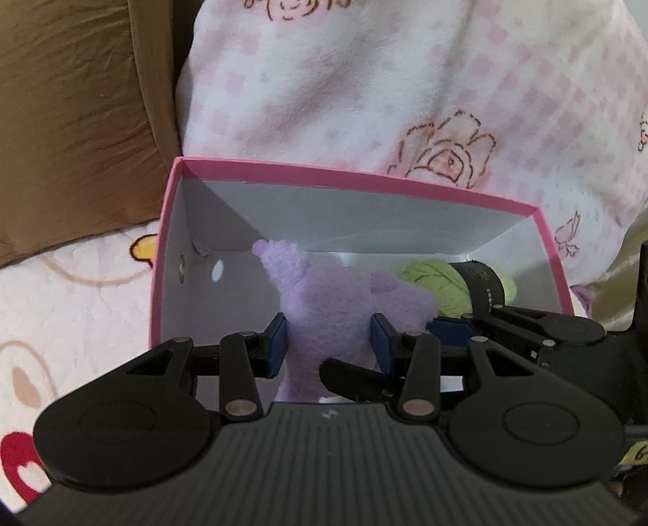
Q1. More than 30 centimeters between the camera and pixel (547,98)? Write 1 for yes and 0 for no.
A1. 0

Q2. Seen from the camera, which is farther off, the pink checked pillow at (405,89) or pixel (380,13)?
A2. pink checked pillow at (405,89)

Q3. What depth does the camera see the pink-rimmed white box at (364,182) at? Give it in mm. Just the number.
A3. 165

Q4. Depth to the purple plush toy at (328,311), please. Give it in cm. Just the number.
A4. 14.0

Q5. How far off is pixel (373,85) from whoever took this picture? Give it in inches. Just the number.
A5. 6.5

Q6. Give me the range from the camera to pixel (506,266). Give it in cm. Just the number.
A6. 25.8

